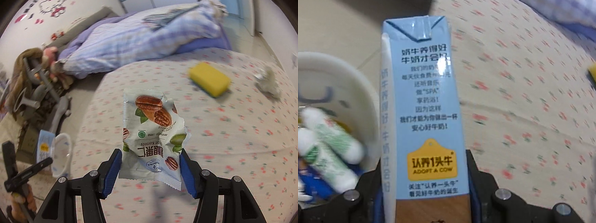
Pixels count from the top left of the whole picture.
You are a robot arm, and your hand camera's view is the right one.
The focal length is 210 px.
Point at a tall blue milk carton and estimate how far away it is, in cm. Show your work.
Position in the image: (425, 134)
Opposite edges: (381, 141), (463, 136)
Span in pixels = sqrt((463 - 381)^2 + (141 - 136)^2) = 82 px
Real span ≈ 3.5 cm
Depth = focal length * real span / span in pixels = 210 * 3.5 / 82 = 9.0 cm
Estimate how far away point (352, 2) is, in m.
0.698
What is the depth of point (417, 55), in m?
0.097
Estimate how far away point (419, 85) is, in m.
0.093
